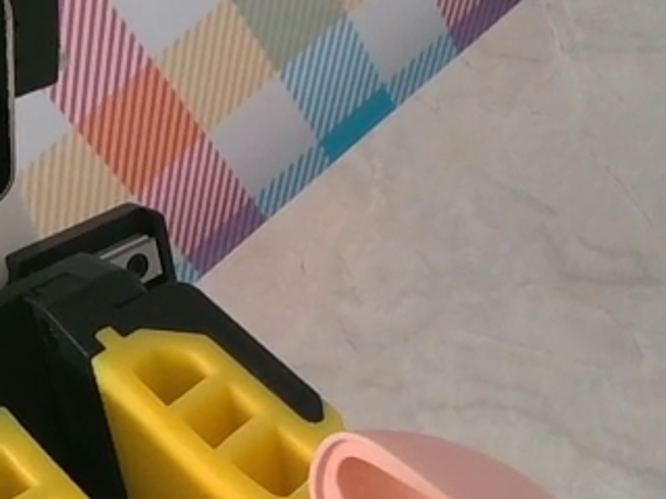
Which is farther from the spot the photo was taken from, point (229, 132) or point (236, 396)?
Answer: point (229, 132)
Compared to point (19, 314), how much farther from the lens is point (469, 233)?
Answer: ~48.2 cm
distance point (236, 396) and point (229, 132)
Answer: ~65.5 cm
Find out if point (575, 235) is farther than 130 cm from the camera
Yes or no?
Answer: no
